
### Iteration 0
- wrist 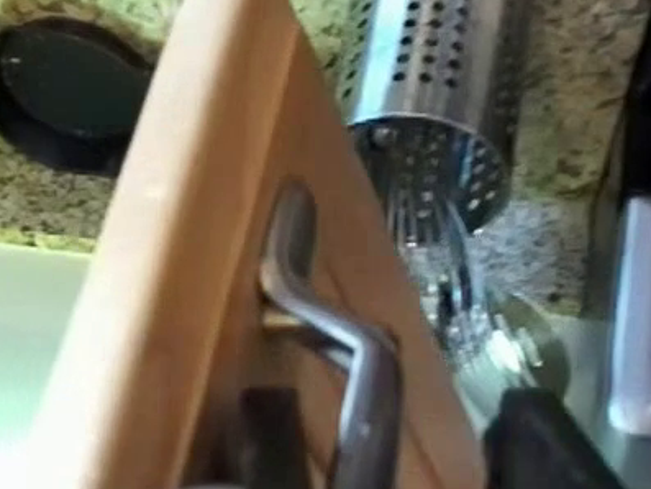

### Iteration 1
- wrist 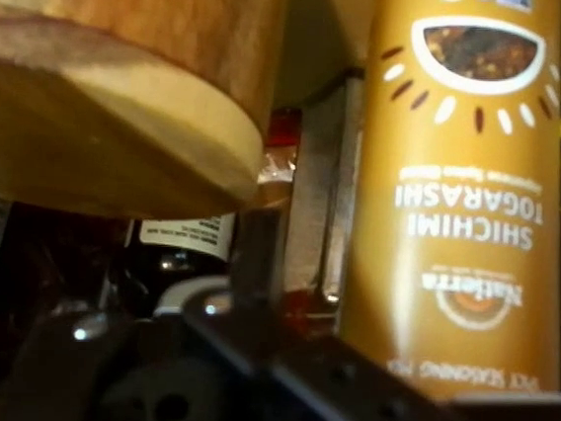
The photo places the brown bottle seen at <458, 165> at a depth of 14.8 cm.
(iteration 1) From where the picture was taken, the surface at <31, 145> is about 15.5 cm away.
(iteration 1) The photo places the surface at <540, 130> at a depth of 15.6 cm.
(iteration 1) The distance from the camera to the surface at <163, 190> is 17.1 cm.
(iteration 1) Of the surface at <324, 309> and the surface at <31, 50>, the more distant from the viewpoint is the surface at <324, 309>.
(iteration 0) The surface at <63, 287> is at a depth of 97.4 cm.
